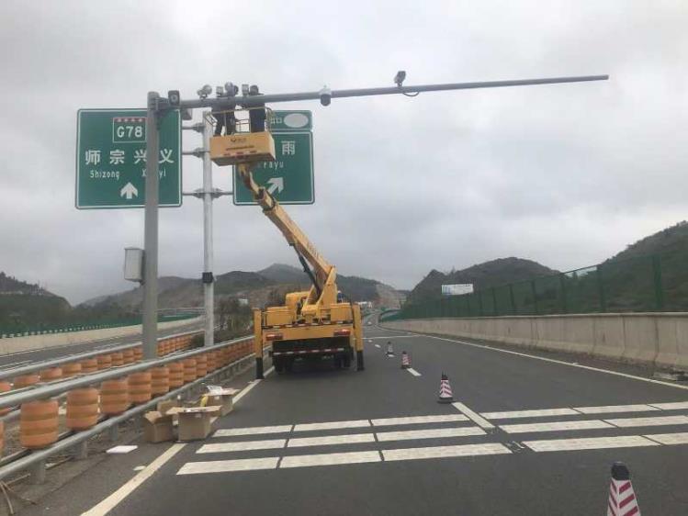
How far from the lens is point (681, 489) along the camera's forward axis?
5560 mm

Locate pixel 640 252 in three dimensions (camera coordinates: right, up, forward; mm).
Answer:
(24700, 419, 53545)

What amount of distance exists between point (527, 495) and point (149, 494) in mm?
3473

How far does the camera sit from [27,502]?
586 cm

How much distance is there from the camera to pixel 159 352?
2821 cm

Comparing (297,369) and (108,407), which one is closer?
(108,407)

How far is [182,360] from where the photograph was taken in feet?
39.8

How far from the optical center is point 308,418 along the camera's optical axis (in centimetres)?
1000

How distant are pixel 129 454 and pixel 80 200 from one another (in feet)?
25.9

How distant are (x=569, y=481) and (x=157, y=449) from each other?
4.98 metres

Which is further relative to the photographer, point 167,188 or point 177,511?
point 167,188

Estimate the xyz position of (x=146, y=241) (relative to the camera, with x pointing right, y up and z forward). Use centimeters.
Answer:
(-380, 31, 1238)

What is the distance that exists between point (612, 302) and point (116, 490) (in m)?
15.0

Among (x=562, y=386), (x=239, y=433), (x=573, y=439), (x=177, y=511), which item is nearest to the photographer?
(x=177, y=511)

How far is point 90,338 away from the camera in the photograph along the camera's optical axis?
56.8 meters

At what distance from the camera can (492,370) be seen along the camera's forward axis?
1589 cm

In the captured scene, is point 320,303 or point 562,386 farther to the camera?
point 320,303

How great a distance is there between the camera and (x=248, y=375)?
1808 cm

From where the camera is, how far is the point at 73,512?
5.54 m

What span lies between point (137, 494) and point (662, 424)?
6.41 meters

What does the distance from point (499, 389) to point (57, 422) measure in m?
8.11

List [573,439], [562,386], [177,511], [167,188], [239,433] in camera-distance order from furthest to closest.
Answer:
[167,188] > [562,386] > [239,433] > [573,439] > [177,511]

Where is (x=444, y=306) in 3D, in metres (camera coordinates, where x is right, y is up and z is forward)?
(6.96, -3.36, 44.74)
